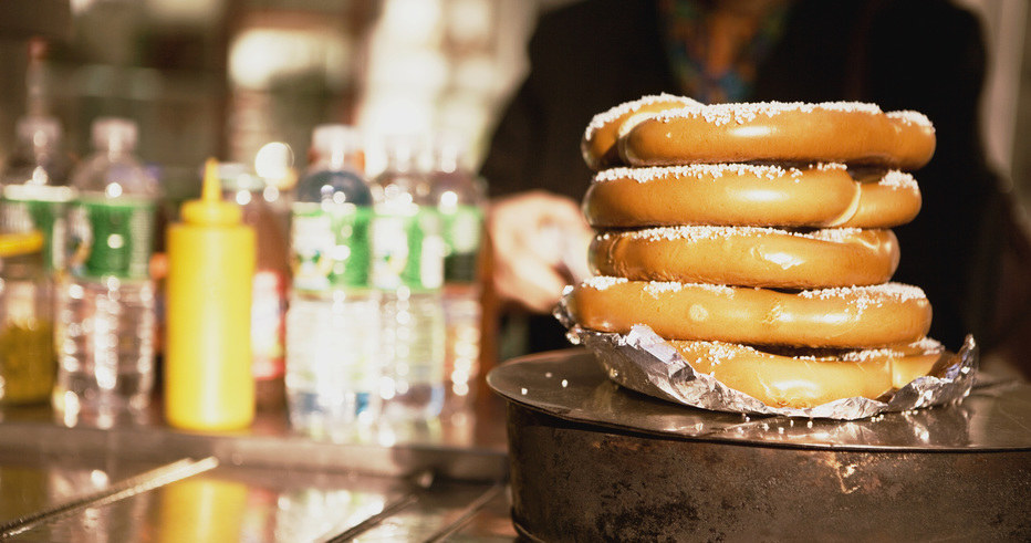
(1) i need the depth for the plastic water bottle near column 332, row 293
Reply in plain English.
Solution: I'd estimate 94.6 centimetres.
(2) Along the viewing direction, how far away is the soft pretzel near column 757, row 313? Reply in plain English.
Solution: Estimated at 66.2 centimetres.
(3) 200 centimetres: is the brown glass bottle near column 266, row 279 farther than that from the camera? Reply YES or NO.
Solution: NO
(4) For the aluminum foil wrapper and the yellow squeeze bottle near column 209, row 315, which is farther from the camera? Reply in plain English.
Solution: The yellow squeeze bottle lies farther out.
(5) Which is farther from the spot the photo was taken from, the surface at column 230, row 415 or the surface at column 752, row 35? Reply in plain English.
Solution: Farther: the surface at column 752, row 35
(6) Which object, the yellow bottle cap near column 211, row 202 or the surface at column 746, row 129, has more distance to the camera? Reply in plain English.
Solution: That's the yellow bottle cap near column 211, row 202.
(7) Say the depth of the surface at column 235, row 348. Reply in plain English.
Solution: 90.9 centimetres, roughly.
